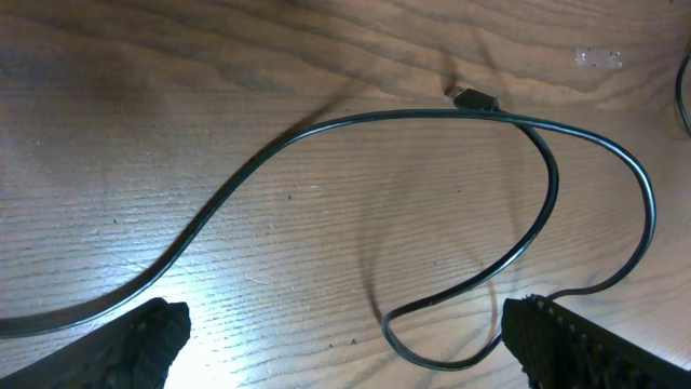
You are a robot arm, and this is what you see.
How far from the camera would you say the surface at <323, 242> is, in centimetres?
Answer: Roughly 21.2 cm.
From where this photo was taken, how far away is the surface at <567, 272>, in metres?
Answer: I'd estimate 0.362 m.
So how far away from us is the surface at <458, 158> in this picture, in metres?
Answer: It's about 0.257 m away.
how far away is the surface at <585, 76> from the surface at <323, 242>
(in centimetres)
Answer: approx 29.3 cm
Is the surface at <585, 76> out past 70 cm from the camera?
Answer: no
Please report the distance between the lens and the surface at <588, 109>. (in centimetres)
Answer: The surface at <588, 109> sits about 33.3 cm away.
